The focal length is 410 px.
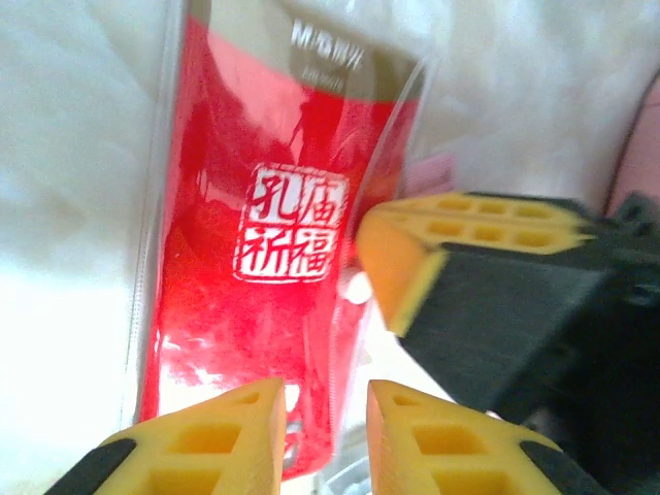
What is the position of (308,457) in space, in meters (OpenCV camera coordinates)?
(-0.006, 0.083, 0.162)

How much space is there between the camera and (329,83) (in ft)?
0.413

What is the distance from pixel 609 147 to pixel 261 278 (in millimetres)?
210

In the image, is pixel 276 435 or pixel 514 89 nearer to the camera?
pixel 276 435

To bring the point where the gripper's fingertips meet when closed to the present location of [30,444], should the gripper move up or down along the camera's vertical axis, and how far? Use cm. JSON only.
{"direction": "down", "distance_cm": 2.2}

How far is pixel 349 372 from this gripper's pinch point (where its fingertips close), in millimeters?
78

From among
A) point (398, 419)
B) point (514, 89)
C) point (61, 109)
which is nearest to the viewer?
point (398, 419)

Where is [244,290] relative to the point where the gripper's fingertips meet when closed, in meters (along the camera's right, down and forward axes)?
(-0.025, -0.022, 0.033)

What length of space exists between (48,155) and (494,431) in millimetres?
113

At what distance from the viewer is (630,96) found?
215 mm

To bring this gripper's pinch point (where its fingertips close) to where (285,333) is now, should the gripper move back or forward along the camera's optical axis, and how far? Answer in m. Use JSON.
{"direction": "forward", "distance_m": 0.047}

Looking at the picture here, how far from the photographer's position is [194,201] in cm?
11.3

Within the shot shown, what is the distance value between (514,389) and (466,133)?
10.1 cm

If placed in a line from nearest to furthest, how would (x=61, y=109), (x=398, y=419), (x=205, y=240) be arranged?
(x=398, y=419)
(x=61, y=109)
(x=205, y=240)

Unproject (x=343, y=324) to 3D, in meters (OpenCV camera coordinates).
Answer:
(0.008, 0.028, 0.157)

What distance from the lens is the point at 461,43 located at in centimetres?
14.9

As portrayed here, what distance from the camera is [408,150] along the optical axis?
0.497 ft

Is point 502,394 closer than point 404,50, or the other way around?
point 502,394

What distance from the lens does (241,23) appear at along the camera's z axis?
0.110 m

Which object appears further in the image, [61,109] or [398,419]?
[61,109]

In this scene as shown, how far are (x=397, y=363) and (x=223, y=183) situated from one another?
11.7 cm

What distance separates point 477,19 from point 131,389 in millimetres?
176

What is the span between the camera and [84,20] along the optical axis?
9.3cm

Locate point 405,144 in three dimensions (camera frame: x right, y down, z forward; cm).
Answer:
(3.0, -3.9, 14.9)

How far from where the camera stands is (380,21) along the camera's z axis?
0.426 feet

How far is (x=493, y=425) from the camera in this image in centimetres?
6.9
